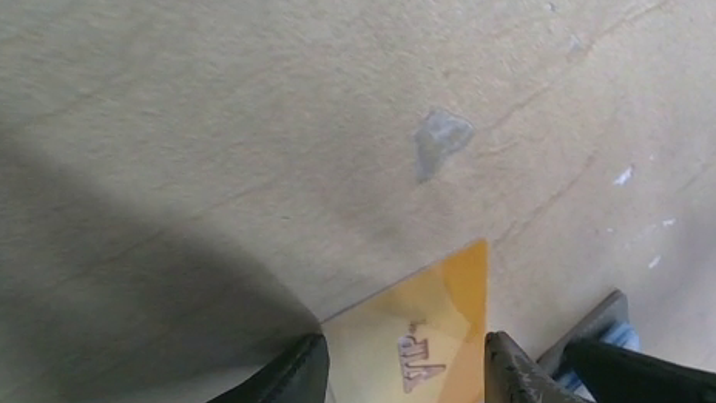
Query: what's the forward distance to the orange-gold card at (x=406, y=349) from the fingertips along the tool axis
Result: Counting only the direction the gripper points, the orange-gold card at (x=406, y=349) is ahead of the jaw tips by 1.4 cm.
